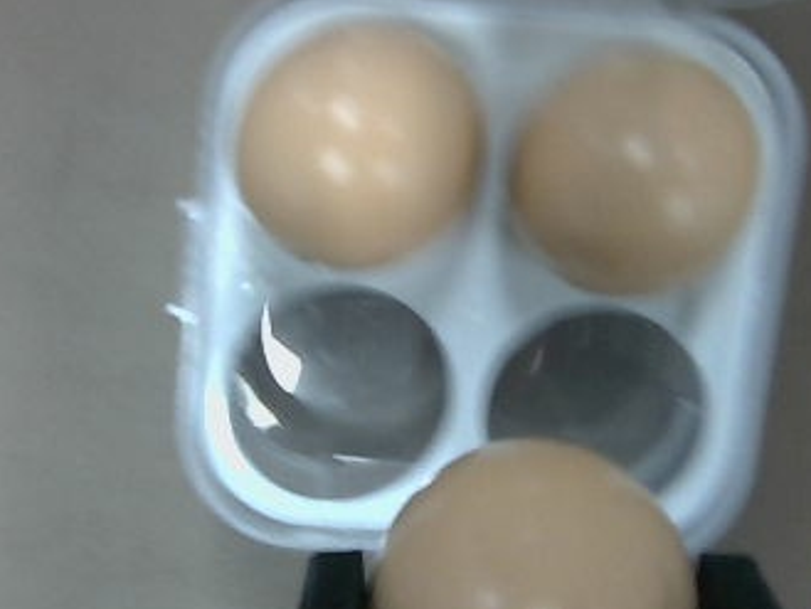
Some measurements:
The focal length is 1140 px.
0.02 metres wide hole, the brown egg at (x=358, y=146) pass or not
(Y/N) N
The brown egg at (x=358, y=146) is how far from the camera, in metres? Maybe 0.174 metres.
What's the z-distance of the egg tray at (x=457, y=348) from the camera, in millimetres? Around 208 millimetres.
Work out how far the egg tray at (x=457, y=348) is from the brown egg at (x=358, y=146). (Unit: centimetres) Estimated: 5.0 centimetres.
